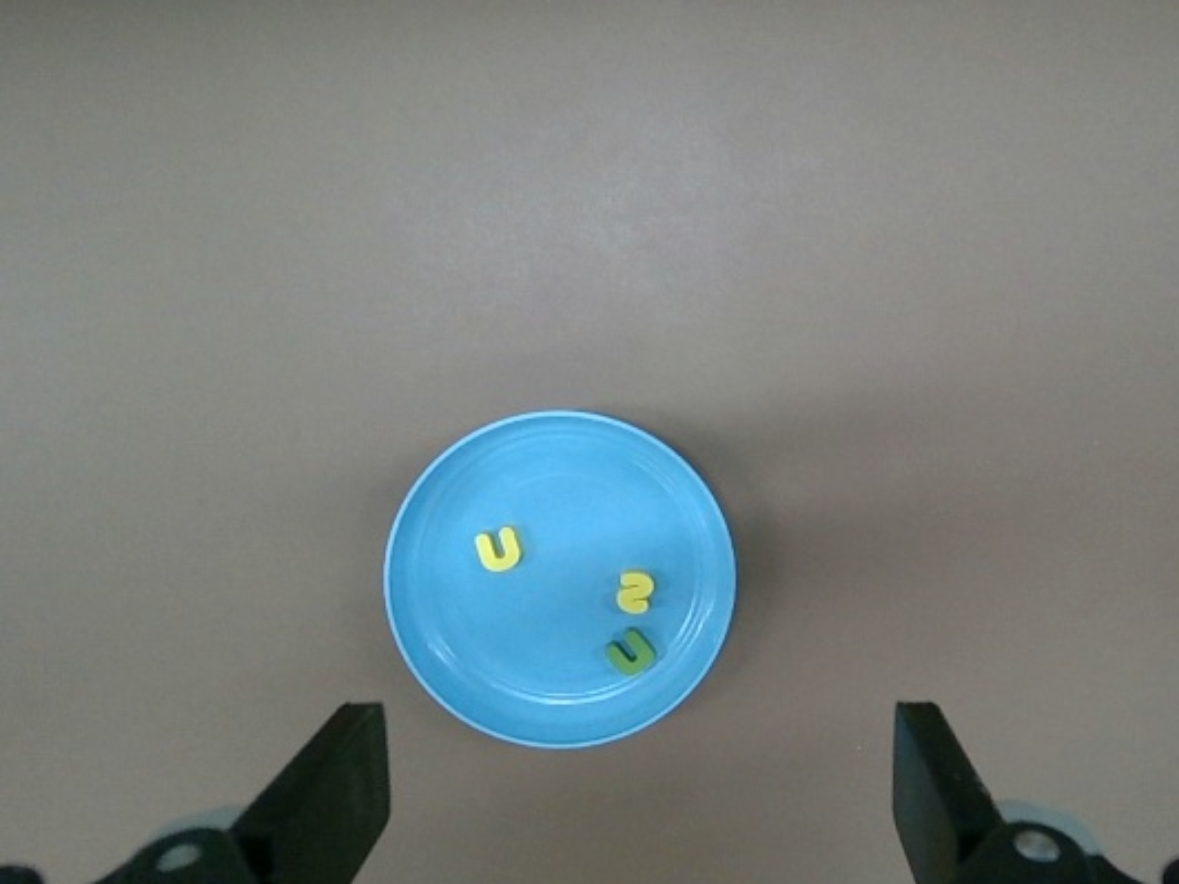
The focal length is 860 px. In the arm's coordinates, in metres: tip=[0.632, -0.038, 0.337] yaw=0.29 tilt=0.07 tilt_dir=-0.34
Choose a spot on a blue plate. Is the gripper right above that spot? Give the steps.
Blue plate: pixel (506, 645)
Going straight down, the gripper lands at: (649, 433)
Error right in the picture ≈ -0.088 m
Error up in the picture ≈ -0.127 m
Picture right, in the arm's axes = (cos(yaw), sin(yaw)) = (cos(0.29), sin(0.29)) = (0.958, 0.286)
Picture up, in the arm's axes = (-sin(yaw), cos(yaw)) = (-0.286, 0.958)
Move = error right × picture right + error up × picture up = -0.088 × (0.958, 0.286) + (-0.127) × (-0.286, 0.958) = (-0.048, -0.147) m
Target = tip + move = (0.632, -0.038) + (-0.048, -0.147) = (0.584, -0.185) m
Length of the move = √((-0.048)² + (-0.147)²) = 0.155 m
Lined up (within 0.02 m)? 0.155 ≥ 0.02, so no
